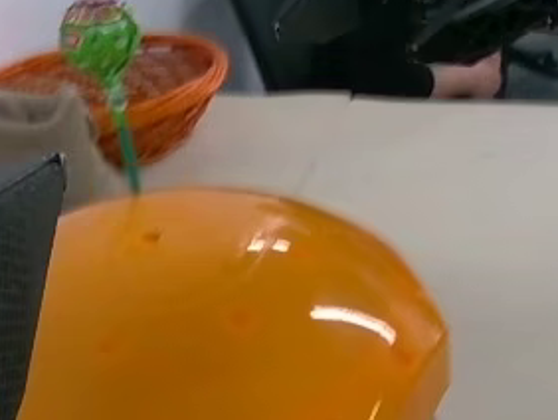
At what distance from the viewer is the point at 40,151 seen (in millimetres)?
579

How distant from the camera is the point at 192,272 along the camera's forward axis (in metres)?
0.191

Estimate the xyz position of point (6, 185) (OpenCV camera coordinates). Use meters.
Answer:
(-0.030, -0.003, 0.086)

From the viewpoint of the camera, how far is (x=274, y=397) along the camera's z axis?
16.3 cm

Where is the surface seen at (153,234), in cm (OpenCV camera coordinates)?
(-3.3, 0.6, 20.5)

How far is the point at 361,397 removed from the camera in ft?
0.552

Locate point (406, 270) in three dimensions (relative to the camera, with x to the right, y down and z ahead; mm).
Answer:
(35, 16, 218)

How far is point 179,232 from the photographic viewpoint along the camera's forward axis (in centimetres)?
20.7

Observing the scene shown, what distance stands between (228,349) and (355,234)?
0.063 meters

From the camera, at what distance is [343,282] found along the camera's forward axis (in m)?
0.194

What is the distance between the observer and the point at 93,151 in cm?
59.4

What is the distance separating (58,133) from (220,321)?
1.431 ft

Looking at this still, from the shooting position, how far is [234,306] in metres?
0.181

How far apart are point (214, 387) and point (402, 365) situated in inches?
1.73

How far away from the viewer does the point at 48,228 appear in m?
0.098
